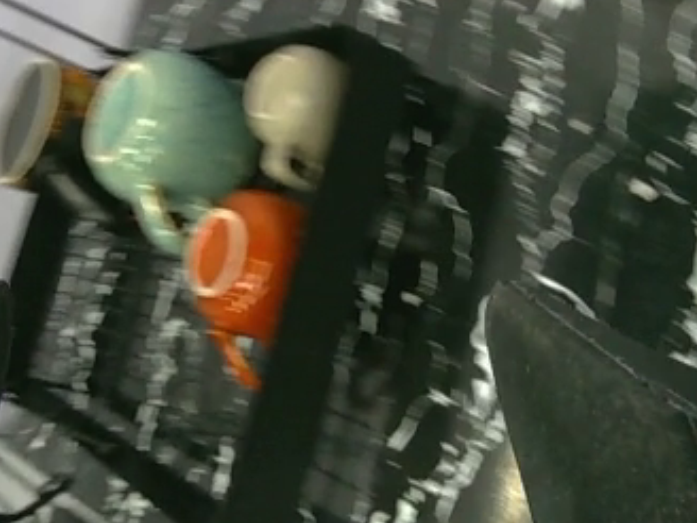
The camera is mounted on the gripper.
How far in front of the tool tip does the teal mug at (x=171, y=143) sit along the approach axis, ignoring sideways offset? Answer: Estimated 285 mm.
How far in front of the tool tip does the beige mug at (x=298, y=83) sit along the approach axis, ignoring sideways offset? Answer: Estimated 264 mm.
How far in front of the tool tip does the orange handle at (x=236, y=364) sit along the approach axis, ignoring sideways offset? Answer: Estimated 143 mm.
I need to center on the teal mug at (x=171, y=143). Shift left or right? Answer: left
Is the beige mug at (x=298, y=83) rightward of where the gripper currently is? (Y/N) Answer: Y.
